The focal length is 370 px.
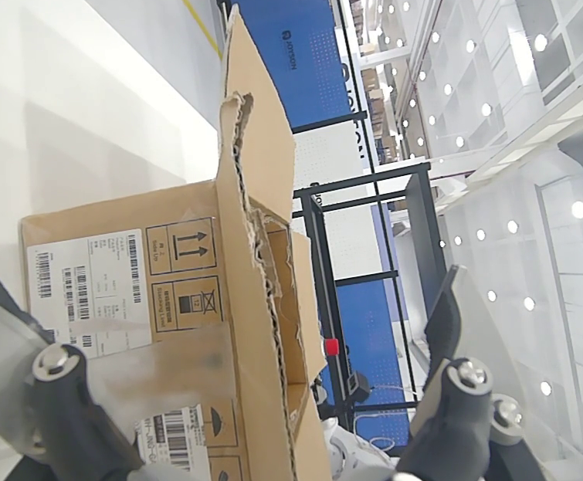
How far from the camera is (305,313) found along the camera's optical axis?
563mm

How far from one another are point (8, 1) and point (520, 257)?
6229 millimetres

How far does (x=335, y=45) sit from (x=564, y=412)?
5380mm

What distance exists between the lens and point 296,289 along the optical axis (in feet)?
1.743

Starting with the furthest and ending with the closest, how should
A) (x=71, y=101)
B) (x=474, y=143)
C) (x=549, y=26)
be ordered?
(x=474, y=143) > (x=549, y=26) > (x=71, y=101)

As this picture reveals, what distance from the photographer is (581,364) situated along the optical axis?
465.1 centimetres

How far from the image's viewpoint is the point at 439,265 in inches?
40.44

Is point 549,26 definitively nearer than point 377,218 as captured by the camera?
No

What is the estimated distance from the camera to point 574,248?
15.021 ft

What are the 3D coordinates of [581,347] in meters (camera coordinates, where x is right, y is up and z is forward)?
(3.650, -1.337, 4.641)

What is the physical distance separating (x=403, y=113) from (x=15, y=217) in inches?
221.64

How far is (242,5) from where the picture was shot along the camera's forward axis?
3512 mm

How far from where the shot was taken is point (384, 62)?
512.4 cm

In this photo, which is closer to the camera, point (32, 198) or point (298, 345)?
point (32, 198)

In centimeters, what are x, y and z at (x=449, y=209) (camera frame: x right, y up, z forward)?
(260.3, 50.5, 622.0)

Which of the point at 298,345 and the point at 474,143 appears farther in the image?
the point at 474,143

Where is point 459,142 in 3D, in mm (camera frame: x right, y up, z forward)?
(2354, 1370, 5304)

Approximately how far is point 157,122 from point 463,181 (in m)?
5.733

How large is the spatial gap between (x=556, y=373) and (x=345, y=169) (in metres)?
4.232

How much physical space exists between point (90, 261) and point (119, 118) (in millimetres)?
245

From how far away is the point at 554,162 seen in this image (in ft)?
15.517

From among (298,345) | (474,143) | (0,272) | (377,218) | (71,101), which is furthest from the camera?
(474,143)

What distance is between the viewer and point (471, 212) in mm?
6037
